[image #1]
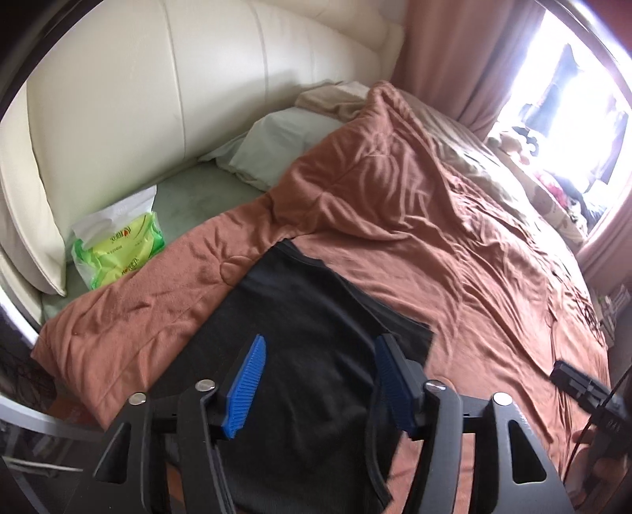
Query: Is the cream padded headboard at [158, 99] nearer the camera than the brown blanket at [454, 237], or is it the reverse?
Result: cream padded headboard
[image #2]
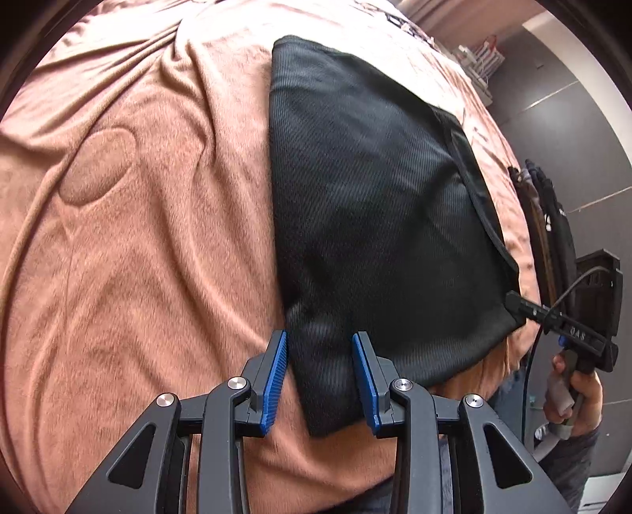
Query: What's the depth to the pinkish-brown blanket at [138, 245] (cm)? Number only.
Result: 9.2
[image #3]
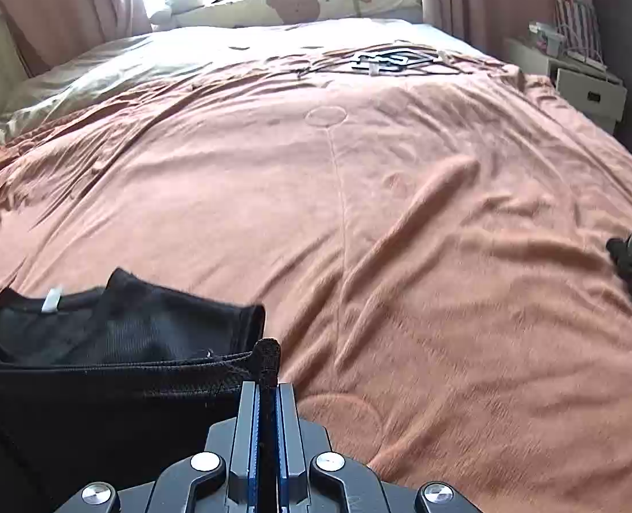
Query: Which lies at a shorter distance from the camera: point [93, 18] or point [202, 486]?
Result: point [202, 486]
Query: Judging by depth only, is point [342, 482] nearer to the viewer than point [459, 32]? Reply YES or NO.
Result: YES.
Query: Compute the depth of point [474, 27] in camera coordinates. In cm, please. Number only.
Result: 111.5
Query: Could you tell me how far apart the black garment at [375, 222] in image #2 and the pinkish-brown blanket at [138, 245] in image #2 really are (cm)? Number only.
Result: 13.1
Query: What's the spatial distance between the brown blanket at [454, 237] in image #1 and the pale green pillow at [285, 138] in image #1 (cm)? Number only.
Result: 42.3
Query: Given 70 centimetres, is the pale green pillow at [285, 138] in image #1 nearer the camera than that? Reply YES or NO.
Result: YES.
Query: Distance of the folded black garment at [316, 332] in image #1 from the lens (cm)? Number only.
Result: 25.9
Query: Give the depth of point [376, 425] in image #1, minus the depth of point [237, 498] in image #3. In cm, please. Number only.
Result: 14.4
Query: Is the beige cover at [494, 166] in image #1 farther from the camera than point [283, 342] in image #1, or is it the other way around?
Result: beige cover at [494, 166] in image #1
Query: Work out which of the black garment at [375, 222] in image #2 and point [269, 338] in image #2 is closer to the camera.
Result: point [269, 338] in image #2
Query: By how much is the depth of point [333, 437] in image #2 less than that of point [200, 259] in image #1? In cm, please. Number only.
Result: 15.9
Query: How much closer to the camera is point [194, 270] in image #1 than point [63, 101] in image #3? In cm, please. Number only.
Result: 43.2
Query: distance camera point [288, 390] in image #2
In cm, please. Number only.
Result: 10.9
